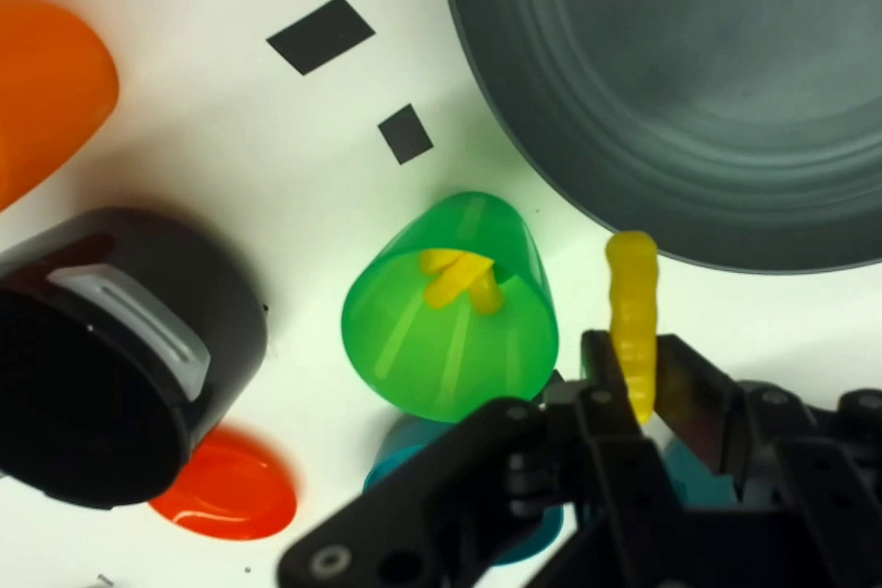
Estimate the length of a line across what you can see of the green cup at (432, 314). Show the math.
True size ≈ 7.8 cm
Edges: (344, 342), (546, 280)
Size in the image = √((546 - 344)² + (342 - 280)²) = 211 px
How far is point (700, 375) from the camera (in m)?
0.139
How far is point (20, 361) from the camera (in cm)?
27.5
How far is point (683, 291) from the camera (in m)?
0.290
